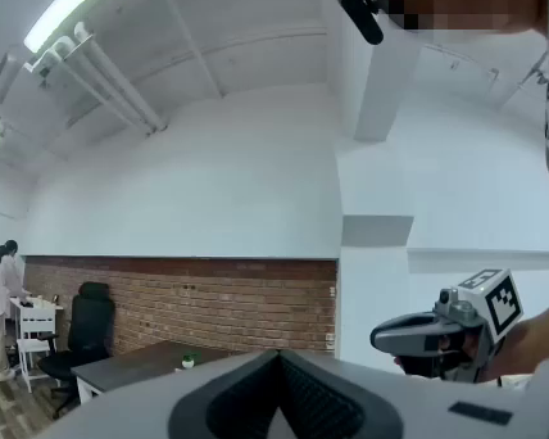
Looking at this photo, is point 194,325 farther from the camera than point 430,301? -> Yep
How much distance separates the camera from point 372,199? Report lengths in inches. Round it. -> About 40 inches
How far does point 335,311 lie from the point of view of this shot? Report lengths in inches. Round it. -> About 45 inches
